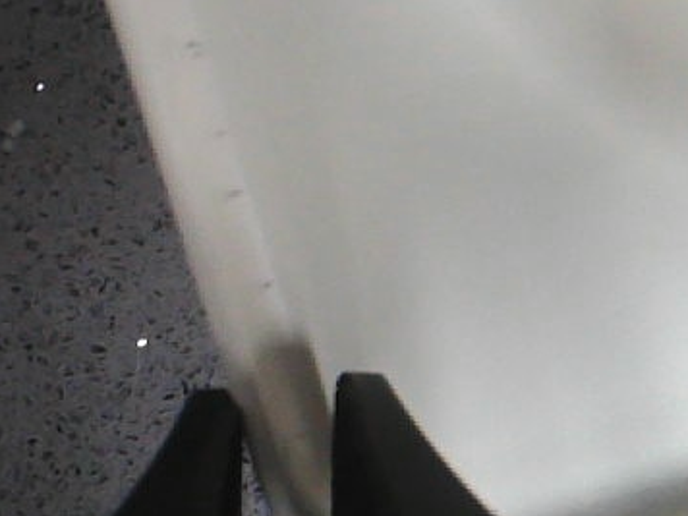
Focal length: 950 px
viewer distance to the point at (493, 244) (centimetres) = 14.4
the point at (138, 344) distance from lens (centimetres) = 23.0
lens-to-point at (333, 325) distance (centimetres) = 14.0
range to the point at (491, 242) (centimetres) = 14.4
